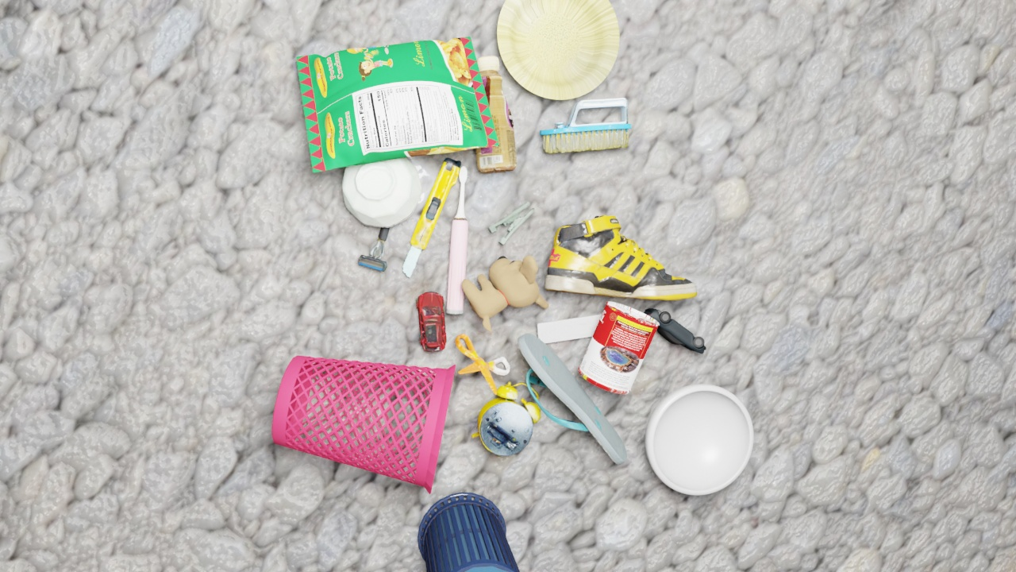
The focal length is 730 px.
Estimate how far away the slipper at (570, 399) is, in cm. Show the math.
Edge pixels: (520, 336), (626, 460)
True span across the view ≈ 25.2 cm
Span in pixels = √((626 − 520)² + (460 − 336)²) = 163 px
Distance = focal length × true span / span in pixels = 730 × 25.2 / 163 = 112.9 cm
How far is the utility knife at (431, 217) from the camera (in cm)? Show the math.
Edge pixels: (455, 160), (405, 274)
True span across the view ≈ 18.7 cm
Span in pixels = √((455 − 405)² + (274 − 160)²) = 124 px
Distance = focal length × true span / span in pixels = 730 × 18.7 / 124 = 110.1 cm
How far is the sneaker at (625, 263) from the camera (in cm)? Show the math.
Edge pixels: (546, 274), (696, 290)
True span across the view ≈ 23.1 cm
Span in pixels = √((696 − 546)² + (290 − 274)²) = 151 px
Distance = focal length × true span / span in pixels = 730 × 23.1 / 151 = 111.7 cm
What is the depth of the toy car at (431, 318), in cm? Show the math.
Edge pixels: (429, 291), (434, 351)
True span across the view ≈ 9.1 cm
Span in pixels = √((434 − 429)² + (351 − 291)²) = 60 px
Distance = focal length × true span / span in pixels = 730 × 9.1 / 60 = 110.7 cm
